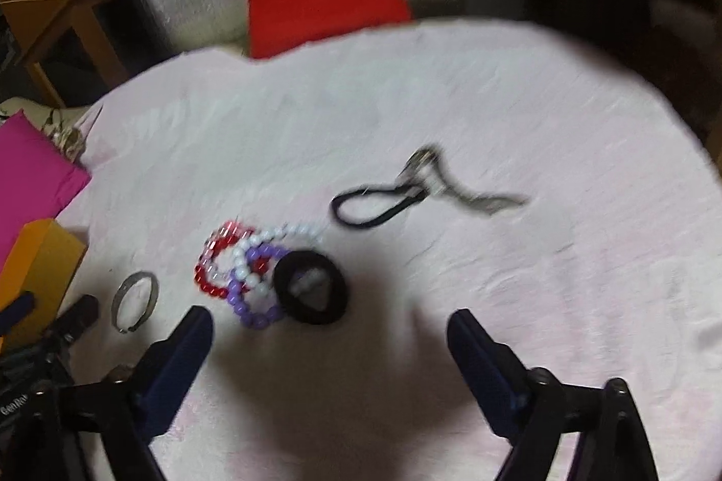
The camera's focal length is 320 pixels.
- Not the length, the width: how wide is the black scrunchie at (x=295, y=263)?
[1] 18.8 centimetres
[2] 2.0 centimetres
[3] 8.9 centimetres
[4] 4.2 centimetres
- 4
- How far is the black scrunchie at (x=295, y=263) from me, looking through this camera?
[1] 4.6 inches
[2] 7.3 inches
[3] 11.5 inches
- 2
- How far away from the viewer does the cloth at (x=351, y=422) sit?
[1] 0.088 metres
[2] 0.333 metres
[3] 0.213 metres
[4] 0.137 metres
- 4
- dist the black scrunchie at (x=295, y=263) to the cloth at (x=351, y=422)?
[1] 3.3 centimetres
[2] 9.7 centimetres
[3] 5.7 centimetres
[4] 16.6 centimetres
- 2
